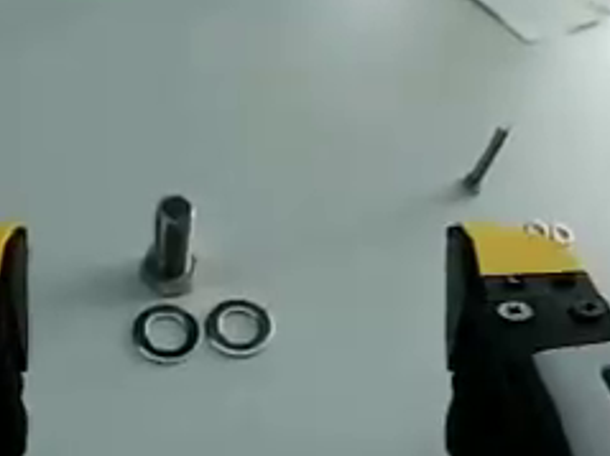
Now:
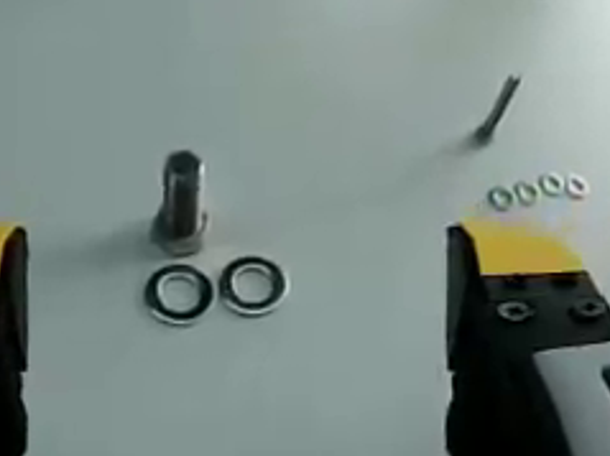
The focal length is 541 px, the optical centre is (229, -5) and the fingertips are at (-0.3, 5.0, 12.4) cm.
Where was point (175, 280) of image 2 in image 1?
[162, 320]
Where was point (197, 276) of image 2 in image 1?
[184, 316]
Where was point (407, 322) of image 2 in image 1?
[394, 359]
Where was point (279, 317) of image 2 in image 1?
[265, 358]
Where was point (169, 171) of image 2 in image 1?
[161, 215]
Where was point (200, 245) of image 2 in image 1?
[188, 287]
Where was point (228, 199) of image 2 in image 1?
[217, 243]
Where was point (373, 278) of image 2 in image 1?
[360, 321]
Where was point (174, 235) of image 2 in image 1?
[164, 276]
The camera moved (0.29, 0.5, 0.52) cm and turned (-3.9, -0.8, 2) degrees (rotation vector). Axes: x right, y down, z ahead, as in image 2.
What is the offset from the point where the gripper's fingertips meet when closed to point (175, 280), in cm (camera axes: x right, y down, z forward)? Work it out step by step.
Same point in image 1: (162, 320)
Lens distortion: too large to triangulate
Depth ≈ 25.9 cm
Right of the camera ≈ -2.9 cm
Down from the camera ≈ 15.2 cm
From the fingertips = (right, down, depth) - fingertips = (-2.9, 15.2, 25.9) - (-0.3, 5.0, 12.4) = (-2.6, 10.2, 13.5) cm
Would closing now pinch that exact spot? no
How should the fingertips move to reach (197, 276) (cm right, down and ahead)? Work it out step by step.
Same point in image 1: (184, 316)
Lens distortion: too large to triangulate
Depth ≈ 26.1 cm
Right of the camera ≈ -1.7 cm
Down from the camera ≈ 15.0 cm
From the fingertips = (right, down, depth) - fingertips = (-1.7, 15.0, 26.1) - (-0.3, 5.0, 12.4) = (-1.4, 10.0, 13.7) cm
Would closing now pinch that exact spot? no
